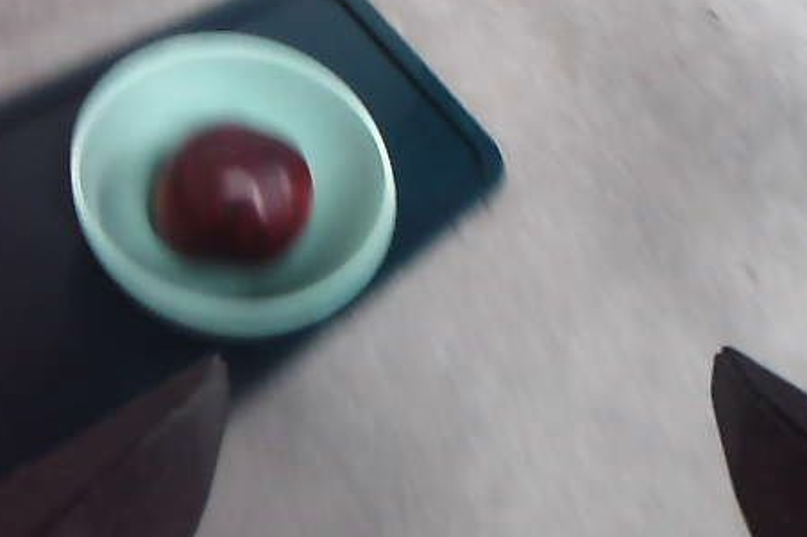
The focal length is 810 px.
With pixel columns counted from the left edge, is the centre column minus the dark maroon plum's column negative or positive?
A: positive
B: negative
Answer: A
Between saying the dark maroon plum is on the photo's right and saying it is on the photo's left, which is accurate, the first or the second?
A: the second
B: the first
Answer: A
